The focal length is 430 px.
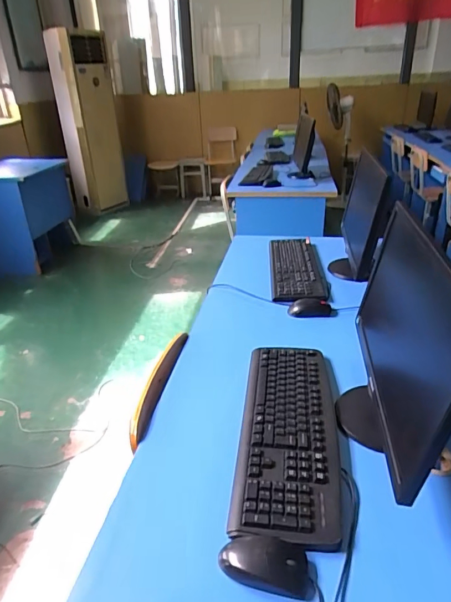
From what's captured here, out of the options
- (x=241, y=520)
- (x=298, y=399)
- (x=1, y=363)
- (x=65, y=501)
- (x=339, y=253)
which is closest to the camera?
(x=241, y=520)

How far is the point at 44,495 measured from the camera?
1603 millimetres

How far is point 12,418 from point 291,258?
1.551m

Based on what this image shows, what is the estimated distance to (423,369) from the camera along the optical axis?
973mm

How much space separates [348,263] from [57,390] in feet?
5.346

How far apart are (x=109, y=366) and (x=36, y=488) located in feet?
2.812

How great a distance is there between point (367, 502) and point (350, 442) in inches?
4.39

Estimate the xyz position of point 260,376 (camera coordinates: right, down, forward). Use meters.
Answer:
(0.072, 0.156, 0.890)

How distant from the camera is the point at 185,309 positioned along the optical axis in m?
2.847

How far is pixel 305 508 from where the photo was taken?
0.608 meters

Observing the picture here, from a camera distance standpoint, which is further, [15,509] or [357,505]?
[15,509]

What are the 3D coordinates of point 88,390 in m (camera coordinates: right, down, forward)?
(-0.698, 0.456, 2.178)

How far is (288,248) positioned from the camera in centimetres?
155.1

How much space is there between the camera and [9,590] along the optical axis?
1.301 m

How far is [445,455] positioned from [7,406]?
204.7 cm

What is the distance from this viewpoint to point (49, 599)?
1301 millimetres

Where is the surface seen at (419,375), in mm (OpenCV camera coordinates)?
(437, 168, 961)

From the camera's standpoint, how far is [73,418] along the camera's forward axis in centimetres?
199.7

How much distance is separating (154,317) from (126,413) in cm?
90.6

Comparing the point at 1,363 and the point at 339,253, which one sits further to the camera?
the point at 1,363

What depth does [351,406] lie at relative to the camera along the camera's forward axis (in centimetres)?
82.1

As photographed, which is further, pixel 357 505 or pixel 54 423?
pixel 54 423

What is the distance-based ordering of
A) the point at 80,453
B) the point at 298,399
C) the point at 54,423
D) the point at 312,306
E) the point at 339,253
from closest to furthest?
the point at 298,399 → the point at 312,306 → the point at 339,253 → the point at 80,453 → the point at 54,423
